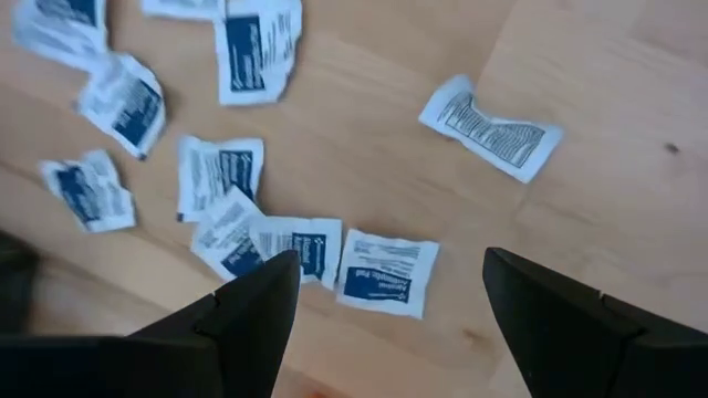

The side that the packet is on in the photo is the right.
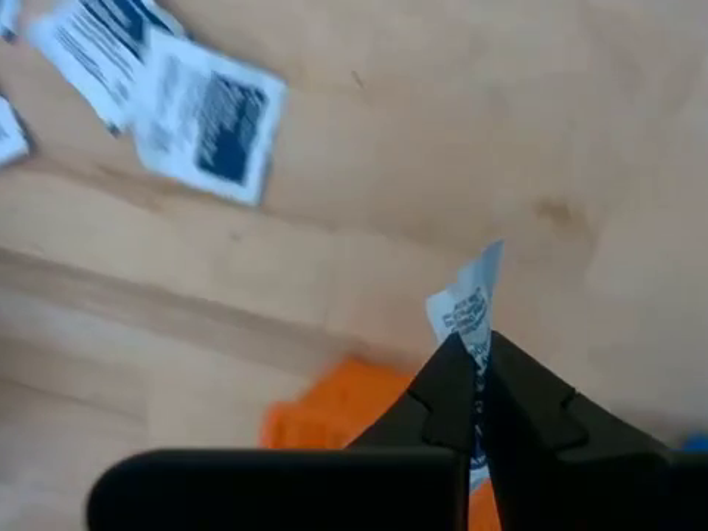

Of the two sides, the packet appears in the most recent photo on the left.
